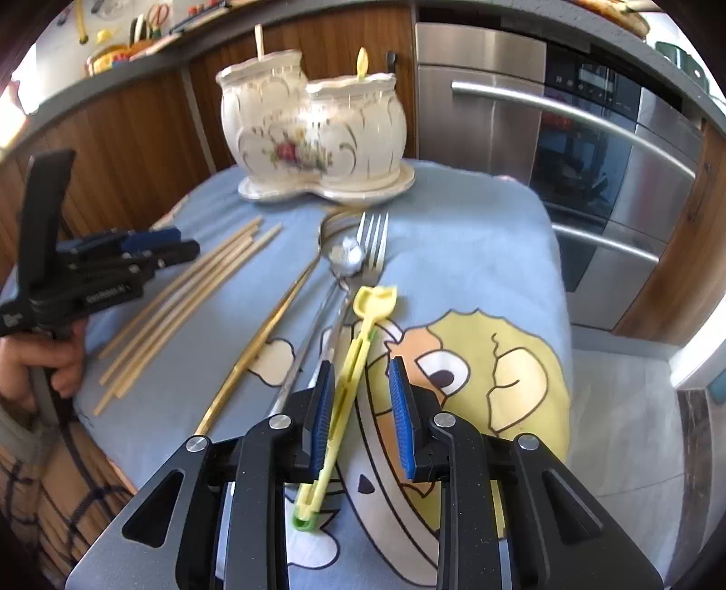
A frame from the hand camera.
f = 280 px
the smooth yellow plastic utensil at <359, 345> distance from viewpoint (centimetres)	14.4
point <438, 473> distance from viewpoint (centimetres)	6.7
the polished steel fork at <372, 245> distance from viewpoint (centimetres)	20.4
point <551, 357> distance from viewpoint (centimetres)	12.8
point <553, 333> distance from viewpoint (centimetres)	13.9
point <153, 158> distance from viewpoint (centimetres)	38.1
